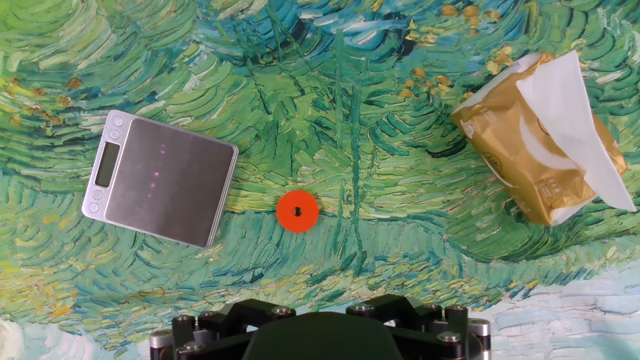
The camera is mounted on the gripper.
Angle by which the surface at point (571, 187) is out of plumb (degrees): 62
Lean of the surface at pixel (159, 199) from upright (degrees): 89
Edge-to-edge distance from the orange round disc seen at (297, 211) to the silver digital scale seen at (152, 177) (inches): 2
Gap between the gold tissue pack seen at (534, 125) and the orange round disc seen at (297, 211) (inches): 6
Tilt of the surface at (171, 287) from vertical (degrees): 90
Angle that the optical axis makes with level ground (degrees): 89
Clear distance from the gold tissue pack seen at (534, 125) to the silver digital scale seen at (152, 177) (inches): 8
